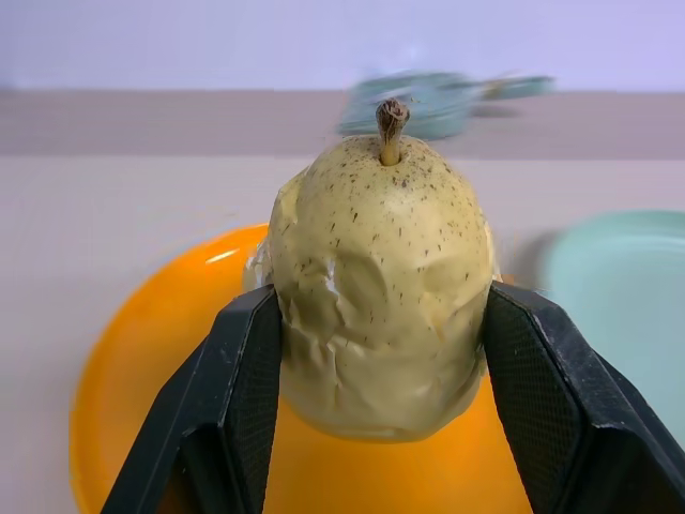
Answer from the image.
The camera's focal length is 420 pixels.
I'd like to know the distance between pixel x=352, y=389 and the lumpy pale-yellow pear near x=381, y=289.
Around 0.024 meters.
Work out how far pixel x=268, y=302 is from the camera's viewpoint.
Around 0.091 meters.
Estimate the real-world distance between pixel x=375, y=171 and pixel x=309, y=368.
Around 0.045 meters.
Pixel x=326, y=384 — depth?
Around 0.093 meters.
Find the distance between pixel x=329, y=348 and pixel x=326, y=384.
Around 0.009 meters.
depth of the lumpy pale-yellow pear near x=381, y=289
Around 0.083 meters.
